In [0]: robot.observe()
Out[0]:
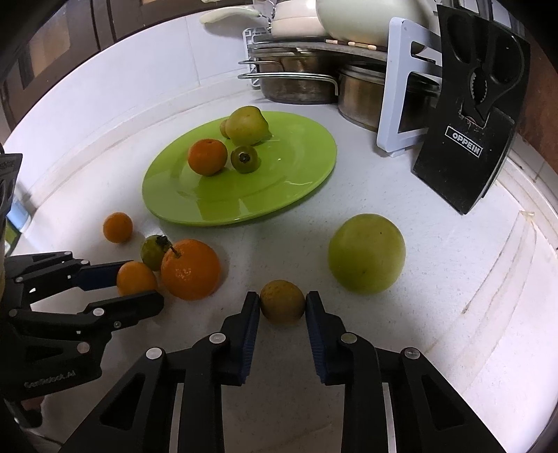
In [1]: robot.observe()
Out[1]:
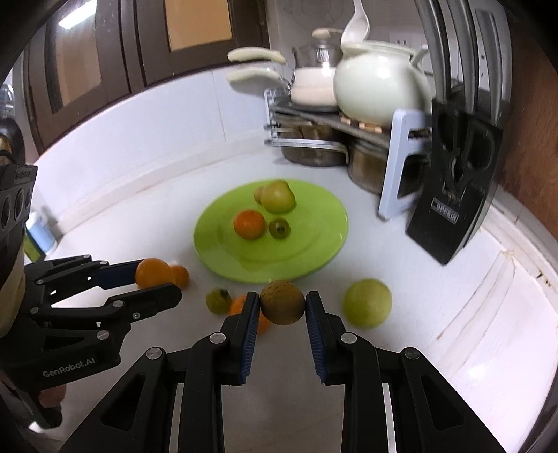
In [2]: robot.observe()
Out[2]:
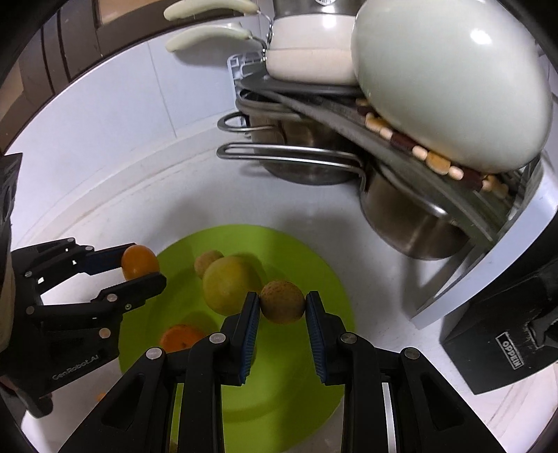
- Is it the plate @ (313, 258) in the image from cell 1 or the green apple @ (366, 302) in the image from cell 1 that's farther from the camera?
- The plate.
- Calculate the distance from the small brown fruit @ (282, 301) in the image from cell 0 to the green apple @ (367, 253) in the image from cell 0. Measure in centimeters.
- About 5.1 cm.
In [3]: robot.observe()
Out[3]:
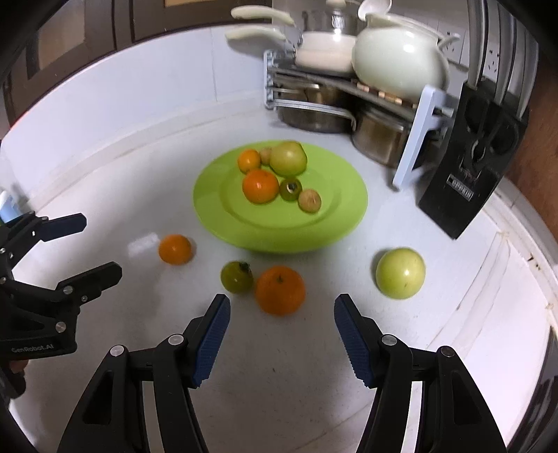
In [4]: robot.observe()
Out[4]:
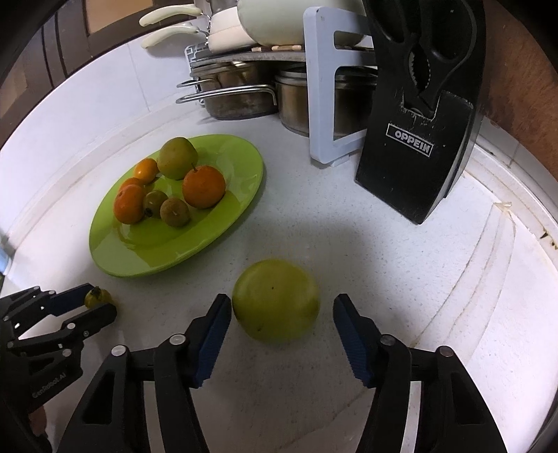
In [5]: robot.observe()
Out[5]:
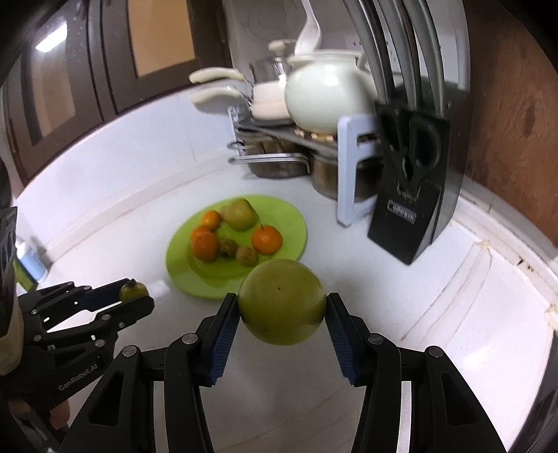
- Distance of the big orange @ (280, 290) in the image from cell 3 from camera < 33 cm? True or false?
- True.
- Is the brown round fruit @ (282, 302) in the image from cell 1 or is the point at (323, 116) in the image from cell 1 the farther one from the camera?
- The point at (323, 116) in the image from cell 1.
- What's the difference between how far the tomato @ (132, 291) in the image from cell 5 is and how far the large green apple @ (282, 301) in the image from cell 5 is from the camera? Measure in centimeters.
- About 4.6 cm.
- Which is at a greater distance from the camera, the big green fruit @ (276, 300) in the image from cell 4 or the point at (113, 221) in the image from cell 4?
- The point at (113, 221) in the image from cell 4.
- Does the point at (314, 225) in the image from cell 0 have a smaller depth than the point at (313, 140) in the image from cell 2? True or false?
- True.
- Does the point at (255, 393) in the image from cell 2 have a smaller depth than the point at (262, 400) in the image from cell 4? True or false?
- False.
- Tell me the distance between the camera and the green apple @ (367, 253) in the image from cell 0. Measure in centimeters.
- About 10.6 cm.
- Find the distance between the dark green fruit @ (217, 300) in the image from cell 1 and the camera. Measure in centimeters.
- About 20.5 cm.
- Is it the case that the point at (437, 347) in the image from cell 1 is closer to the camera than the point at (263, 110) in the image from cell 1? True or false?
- True.
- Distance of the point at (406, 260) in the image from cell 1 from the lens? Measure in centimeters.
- About 24.6 cm.
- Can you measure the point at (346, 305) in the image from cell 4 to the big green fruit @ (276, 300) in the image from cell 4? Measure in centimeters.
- About 3.4 cm.
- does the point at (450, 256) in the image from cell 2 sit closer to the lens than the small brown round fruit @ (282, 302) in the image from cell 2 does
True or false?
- False.
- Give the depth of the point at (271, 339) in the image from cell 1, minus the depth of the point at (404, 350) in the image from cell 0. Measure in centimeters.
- 12.9 cm.
